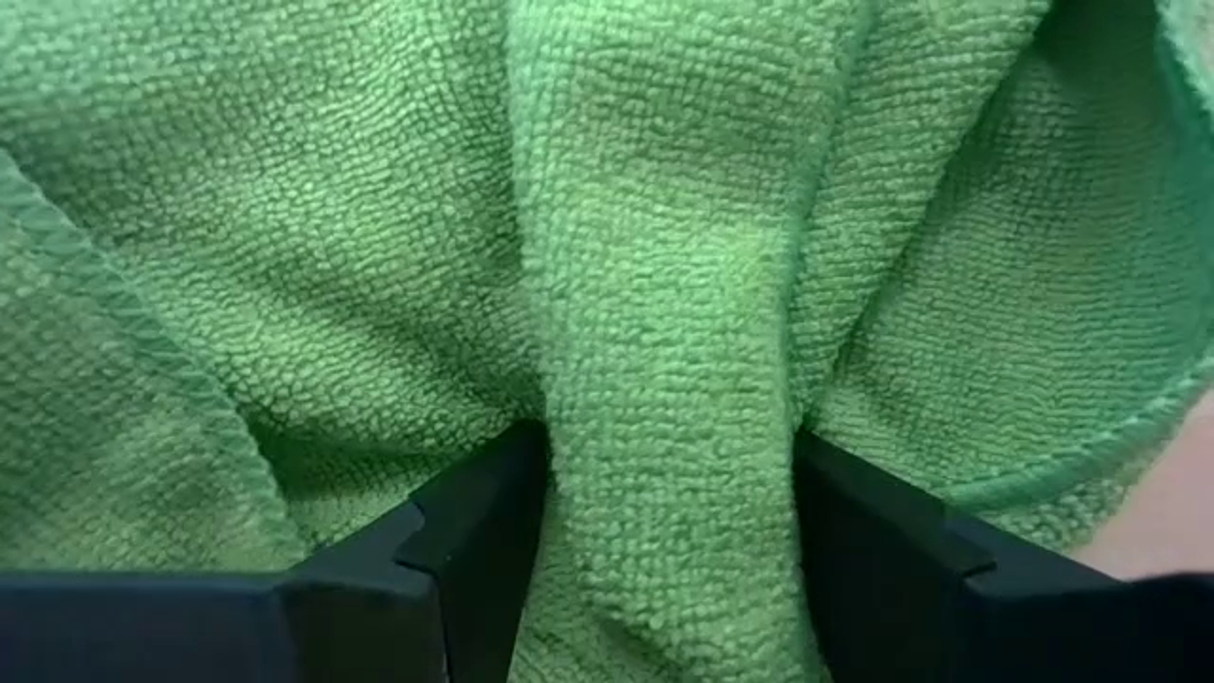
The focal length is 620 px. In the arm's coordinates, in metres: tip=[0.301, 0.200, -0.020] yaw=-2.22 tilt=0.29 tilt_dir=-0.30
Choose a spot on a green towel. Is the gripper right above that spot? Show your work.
Green towel: pixel (685, 226)
Where the gripper would land: (668, 453)
Error right in the image ≈ 0.002 m
Error up in the image ≈ 0.037 m
Image right, in the arm's axes = (cos(yaw), sin(yaw)) = (cos(-2.22), sin(-2.22)) = (-0.605, -0.797)
Image up, in the arm's axes = (-sin(yaw), cos(yaw)) = (0.797, -0.605)
Move = error right × image right + error up × image up = 0.002 × (-0.605, -0.797) + 0.037 × (0.797, -0.605) = (0.028, -0.024) m
Goal = tip + move = (0.301, 0.200) + (0.028, -0.024) = (0.329, 0.176) m
Distance to move = √(0.028² + (-0.024)²) = 0.037 m
Lined up (within 0.02 m)? 0.037 ≥ 0.02, so no
